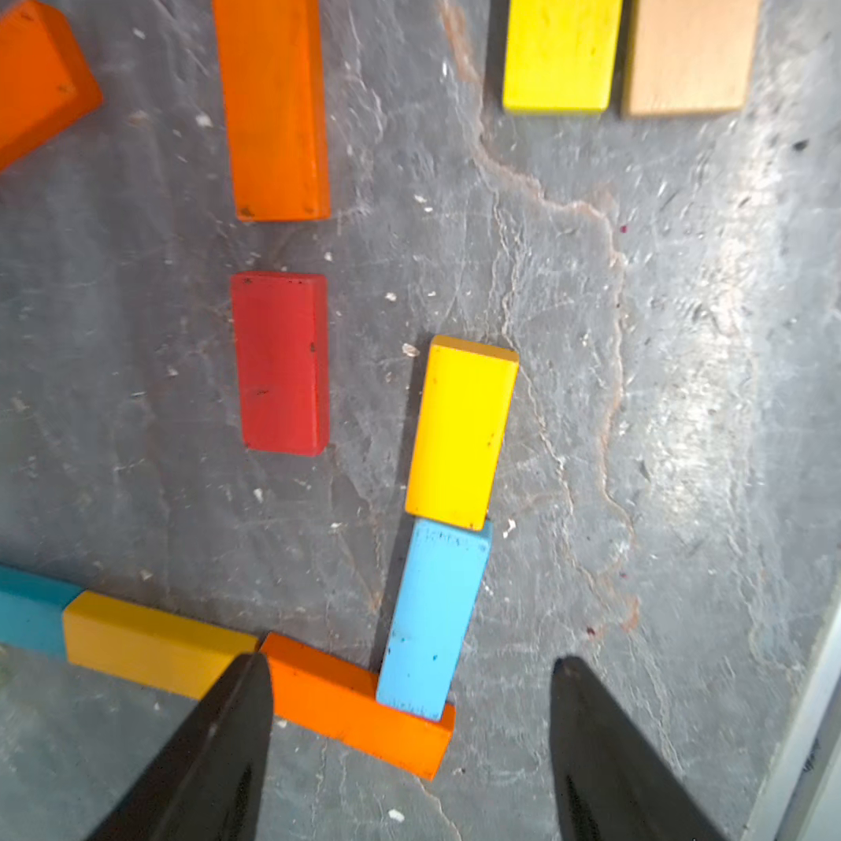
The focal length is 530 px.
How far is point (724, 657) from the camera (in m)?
0.201
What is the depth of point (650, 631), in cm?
20.3
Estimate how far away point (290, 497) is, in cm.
21.5
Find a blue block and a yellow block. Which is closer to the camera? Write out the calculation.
Blue block: at (449, 552), depth: about 19.2 cm
Yellow block: at (470, 372), depth: about 17.1 cm
Comparison: 17.1 < 19.2
Closer: yellow block
